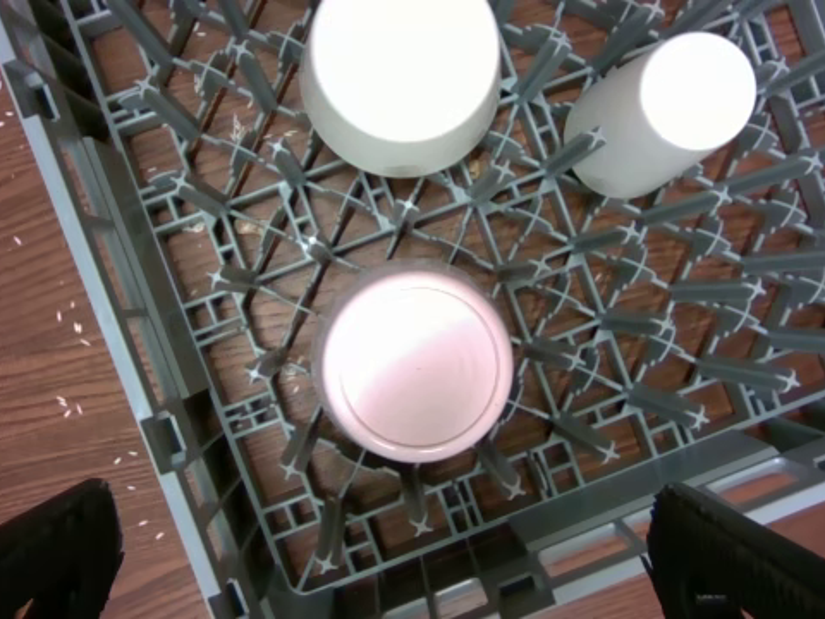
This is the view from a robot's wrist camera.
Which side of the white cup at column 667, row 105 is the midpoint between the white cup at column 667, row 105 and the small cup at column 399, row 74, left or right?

left

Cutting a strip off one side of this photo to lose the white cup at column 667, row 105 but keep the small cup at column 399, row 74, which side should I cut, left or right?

right

